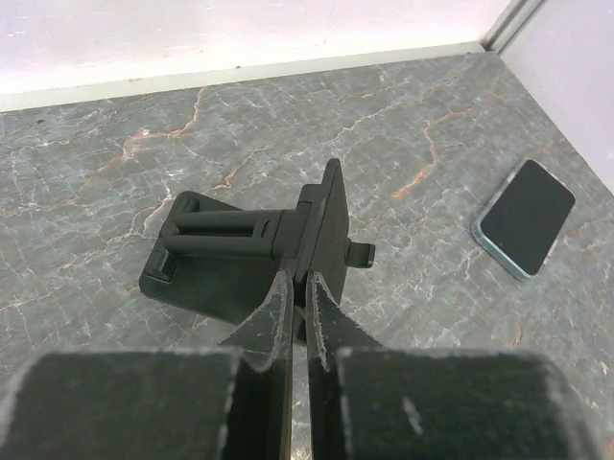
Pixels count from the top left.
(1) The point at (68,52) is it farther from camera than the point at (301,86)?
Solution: no
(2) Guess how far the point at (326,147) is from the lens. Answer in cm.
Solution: 36.2
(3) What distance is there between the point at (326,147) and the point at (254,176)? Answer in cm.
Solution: 8.2
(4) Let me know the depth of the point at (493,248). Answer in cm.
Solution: 35.0
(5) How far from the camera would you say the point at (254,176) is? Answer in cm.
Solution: 32.5
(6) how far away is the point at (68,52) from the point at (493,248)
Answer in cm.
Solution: 41.1
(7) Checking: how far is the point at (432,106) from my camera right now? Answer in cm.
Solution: 43.2
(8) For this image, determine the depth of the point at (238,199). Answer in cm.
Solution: 31.0
